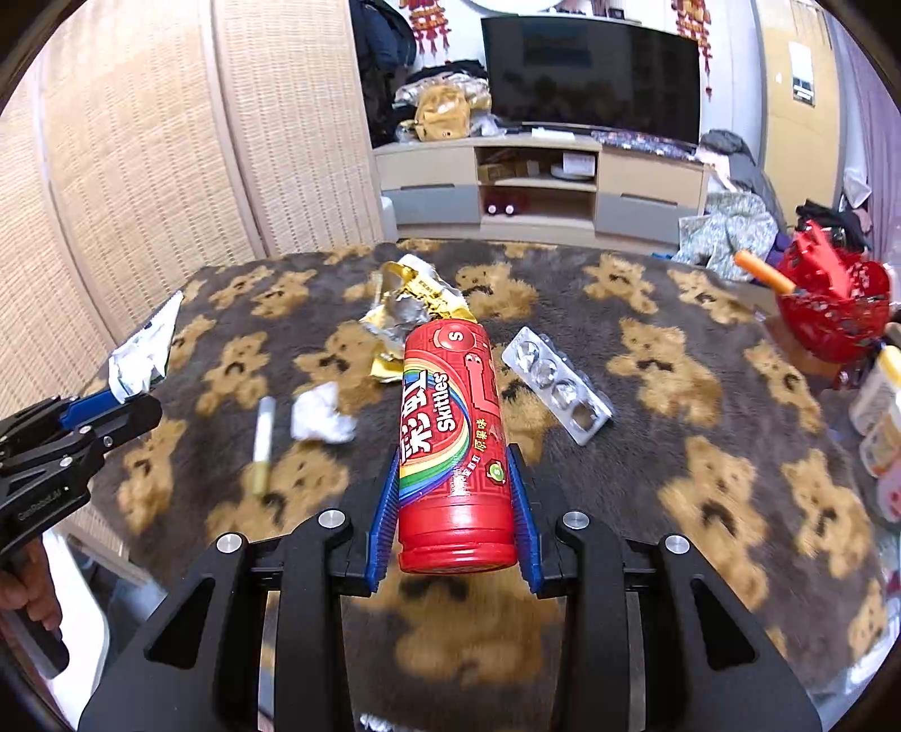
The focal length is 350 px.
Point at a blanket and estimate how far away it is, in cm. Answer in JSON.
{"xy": [703, 404], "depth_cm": 23.2}
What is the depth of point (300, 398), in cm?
24.3
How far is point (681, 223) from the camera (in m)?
1.124
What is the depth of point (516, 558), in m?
0.086
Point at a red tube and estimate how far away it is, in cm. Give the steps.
Position in the image: (450, 438)
Endpoints: (400, 447), (506, 442)
Apparent size = √((506 - 400)² + (447 - 442)²) = 106 px
Real size ≈ 3.3 cm
Distance = focal length × real size / apparent size = 350 × 3.3 / 106 = 10.9 cm
